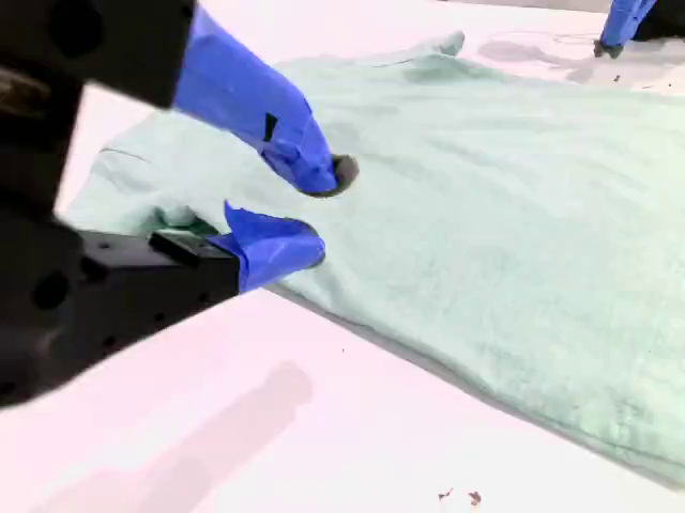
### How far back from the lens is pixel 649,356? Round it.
19 centimetres

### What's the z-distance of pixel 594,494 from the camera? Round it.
15 centimetres

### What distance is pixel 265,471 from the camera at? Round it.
17 centimetres

